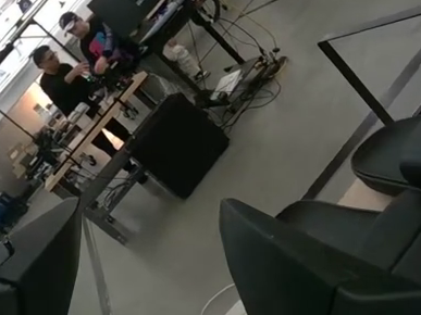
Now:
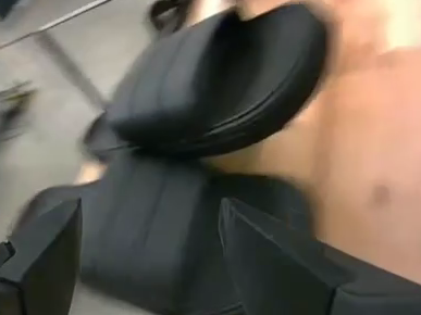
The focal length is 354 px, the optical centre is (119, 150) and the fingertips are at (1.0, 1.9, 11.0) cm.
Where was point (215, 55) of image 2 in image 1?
out of view
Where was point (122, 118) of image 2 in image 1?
[420, 163]
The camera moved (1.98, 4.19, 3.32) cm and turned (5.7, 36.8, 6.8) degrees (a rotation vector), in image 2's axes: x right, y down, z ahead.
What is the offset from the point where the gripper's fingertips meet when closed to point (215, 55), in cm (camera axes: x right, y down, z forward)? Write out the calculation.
Match in image 1: out of view, so can't triangulate
Depth by eye: about 22.4 cm
Right of the camera = (x - centre x) * depth / focal length = (215 - 119) * 22.4 / 354 = 6.1 cm
Down from the camera = (y - centre y) * depth / focal length = (55 - 150) * 22.4 / 354 = -6.0 cm
From the fingertips = (right, down, depth) - fingertips = (6.1, -6.0, 22.4) - (1.0, 1.9, 11.0) = (5.1, -7.9, 11.4) cm
Would the fingertips close on that exact spot? no
